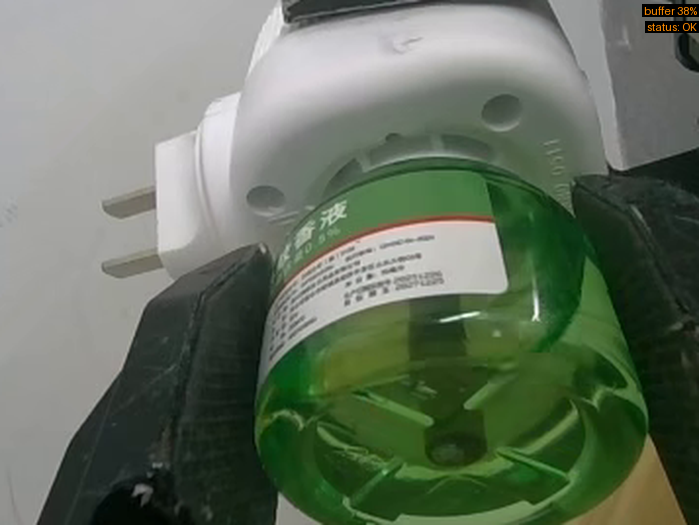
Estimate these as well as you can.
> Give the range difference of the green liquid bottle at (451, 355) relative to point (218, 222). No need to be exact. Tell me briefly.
About -40 mm.
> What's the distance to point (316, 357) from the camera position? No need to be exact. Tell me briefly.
79 mm.
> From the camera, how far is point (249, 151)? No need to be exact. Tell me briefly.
Depth: 100 mm.
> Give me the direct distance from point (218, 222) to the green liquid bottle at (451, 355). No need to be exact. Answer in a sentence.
It's about 52 mm.
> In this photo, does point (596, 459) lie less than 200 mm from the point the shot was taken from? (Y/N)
Y
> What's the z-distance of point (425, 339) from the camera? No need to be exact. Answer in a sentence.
It's about 75 mm away.
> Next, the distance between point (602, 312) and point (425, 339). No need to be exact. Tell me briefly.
19 mm
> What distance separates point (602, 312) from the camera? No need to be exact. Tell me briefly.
79 mm from the camera.
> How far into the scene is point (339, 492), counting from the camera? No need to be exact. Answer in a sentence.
The camera is 87 mm from point (339, 492).
